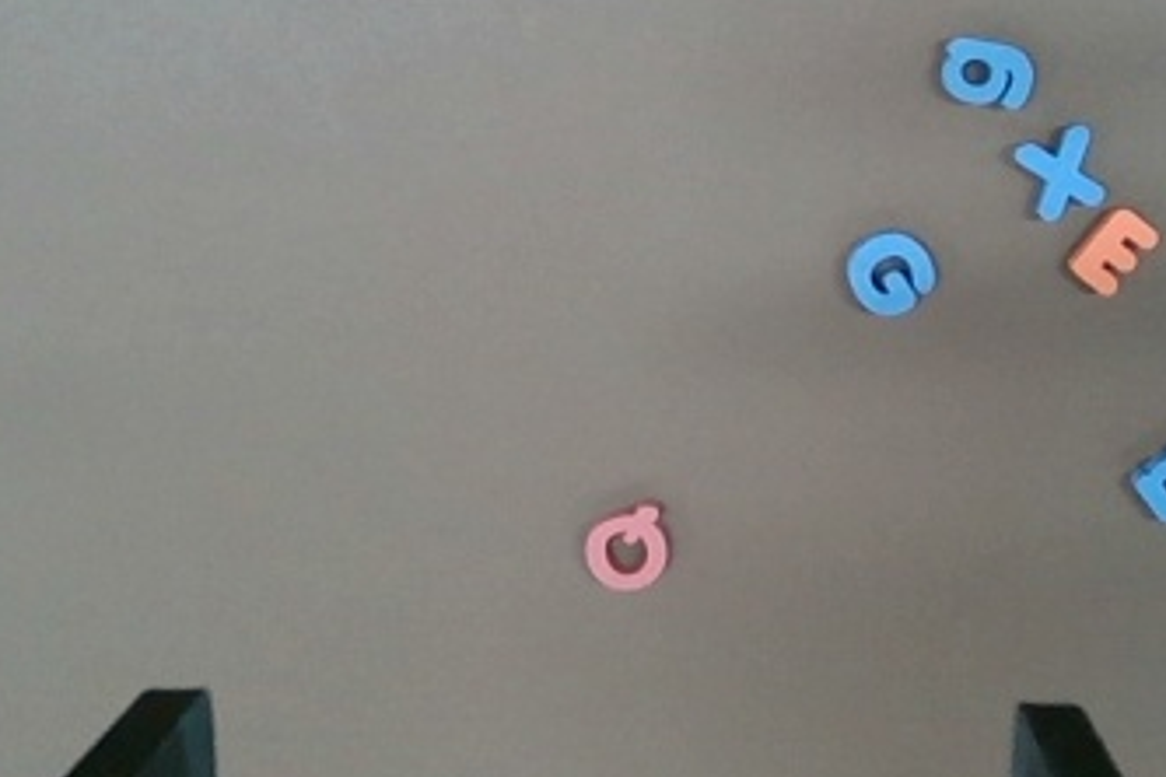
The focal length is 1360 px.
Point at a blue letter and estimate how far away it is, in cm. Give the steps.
Location: (887, 274)
Opposite edges: (861, 245), (920, 304)
Size in the image = sqrt((920 - 861)^2 + (304 - 245)^2) = 83 px
True size: about 3.3 cm
Depth = focal length * true size / size in the image = 1360 * 3.3 / 83 = 54.1 cm
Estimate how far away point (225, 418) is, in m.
0.550
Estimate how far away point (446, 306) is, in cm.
54.0
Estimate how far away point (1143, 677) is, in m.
0.565
